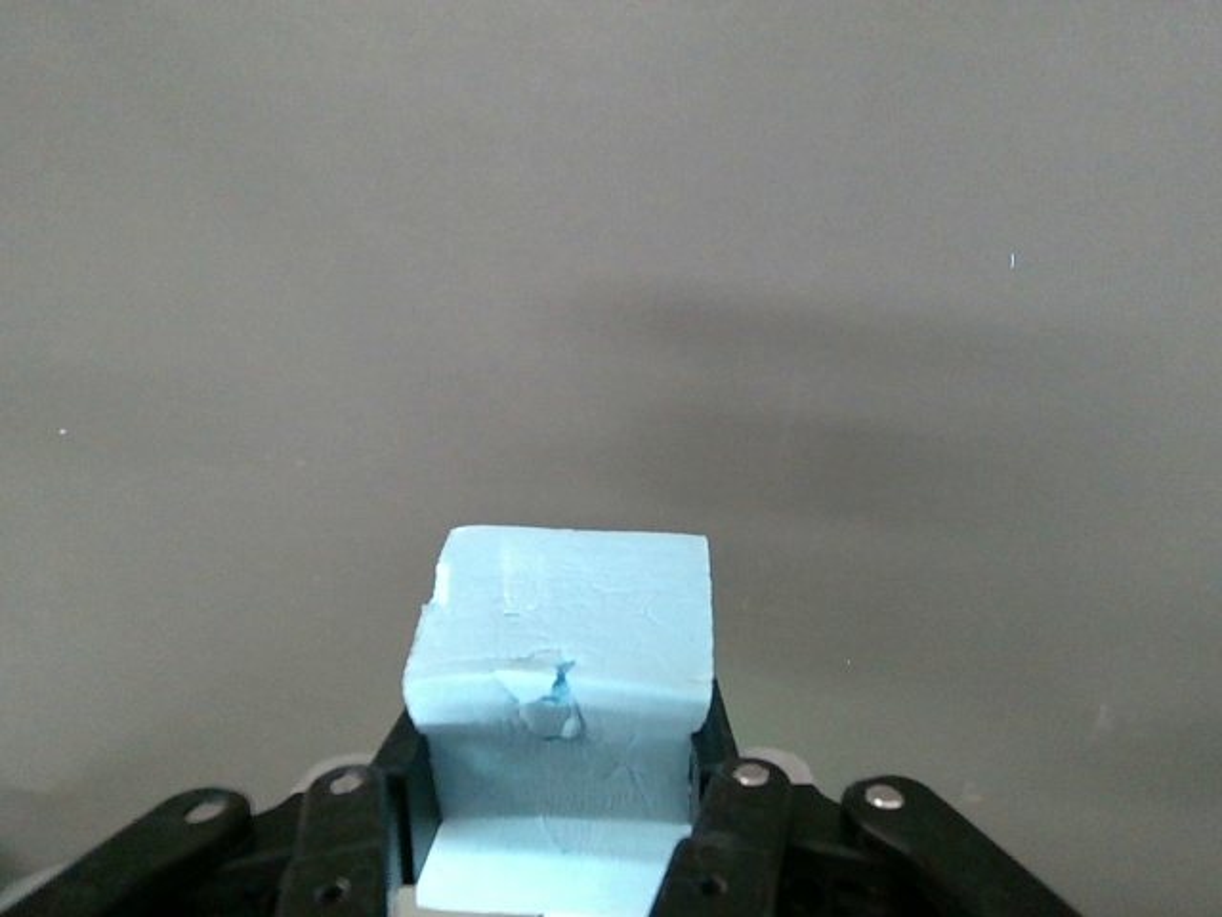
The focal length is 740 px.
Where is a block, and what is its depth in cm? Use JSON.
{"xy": [558, 677], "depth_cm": 12.7}
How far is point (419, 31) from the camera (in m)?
0.448
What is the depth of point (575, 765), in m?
0.135
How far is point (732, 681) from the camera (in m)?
0.672
